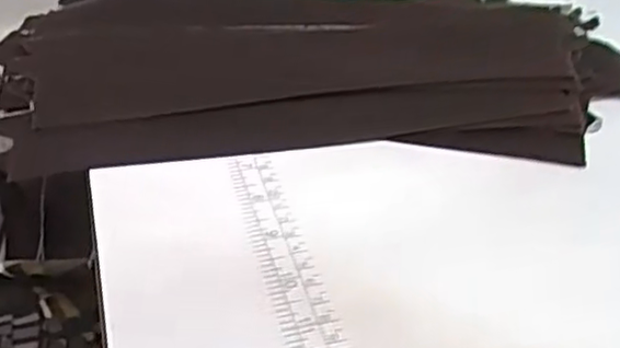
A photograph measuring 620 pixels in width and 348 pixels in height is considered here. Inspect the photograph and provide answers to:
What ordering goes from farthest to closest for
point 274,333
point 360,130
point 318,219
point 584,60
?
point 584,60 → point 360,130 → point 318,219 → point 274,333

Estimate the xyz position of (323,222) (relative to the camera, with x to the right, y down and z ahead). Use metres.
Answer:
(0.006, 0.022, 0.326)

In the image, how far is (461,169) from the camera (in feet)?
1.184

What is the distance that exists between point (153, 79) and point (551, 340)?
234 millimetres

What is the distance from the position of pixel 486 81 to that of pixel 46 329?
34.3 cm

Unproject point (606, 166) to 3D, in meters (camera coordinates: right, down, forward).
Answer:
(0.146, -0.004, 0.373)

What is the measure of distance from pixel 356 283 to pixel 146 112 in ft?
0.498

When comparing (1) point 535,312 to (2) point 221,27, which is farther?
(2) point 221,27

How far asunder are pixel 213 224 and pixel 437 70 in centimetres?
14.9

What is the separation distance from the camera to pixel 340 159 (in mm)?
367

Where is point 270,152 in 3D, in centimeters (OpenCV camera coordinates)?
(-2.0, -1.1, 36.7)

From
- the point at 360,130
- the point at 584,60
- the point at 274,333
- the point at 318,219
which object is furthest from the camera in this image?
the point at 584,60

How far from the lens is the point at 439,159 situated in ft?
1.200

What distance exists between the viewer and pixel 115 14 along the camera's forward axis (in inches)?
16.74

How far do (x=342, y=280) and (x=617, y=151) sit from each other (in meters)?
0.174

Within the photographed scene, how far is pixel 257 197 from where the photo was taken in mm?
343

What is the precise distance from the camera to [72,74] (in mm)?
396

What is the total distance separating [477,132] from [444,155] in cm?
2.4

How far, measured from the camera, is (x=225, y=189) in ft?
1.127

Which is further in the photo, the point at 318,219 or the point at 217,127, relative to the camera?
the point at 217,127

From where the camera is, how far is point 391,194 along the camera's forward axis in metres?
0.343

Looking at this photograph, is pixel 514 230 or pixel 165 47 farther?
pixel 165 47

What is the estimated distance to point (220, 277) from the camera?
0.302m
